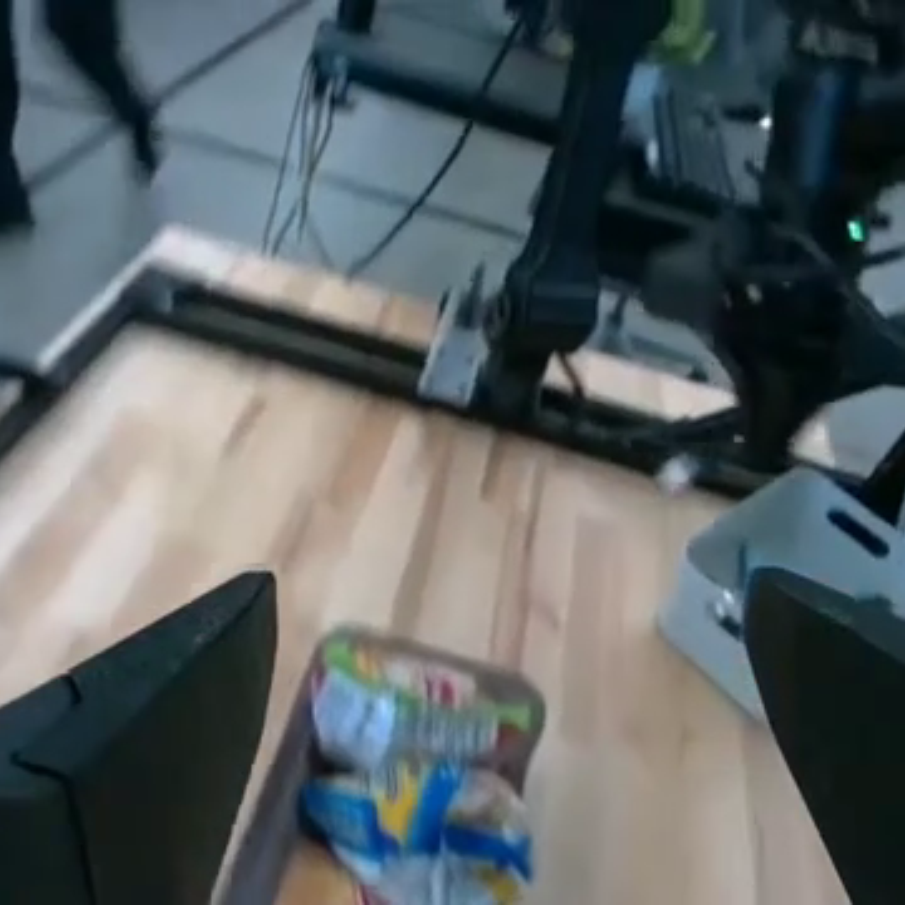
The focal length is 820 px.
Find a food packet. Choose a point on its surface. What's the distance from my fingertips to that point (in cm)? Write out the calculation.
Where the fingertips would meet: pixel (515, 603), depth ≈ 11.0 cm
Food packet: pixel (423, 825), depth ≈ 38.4 cm
Ahead = object depth - fingertip depth = 38.4 - 11.0 = 27.4 cm
Right of the fingertips ≈ -1.8 cm
Down from the fingertips ≈ 15.3 cm
Distance = sqrt(ahead^2 + right^2 + down^2) = sqrt(27.4^2 + (-1.8)^2 + 15.3^2) = 31.4 cm
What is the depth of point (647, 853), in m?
0.502
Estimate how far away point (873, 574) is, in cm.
67.5
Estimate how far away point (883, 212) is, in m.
0.399
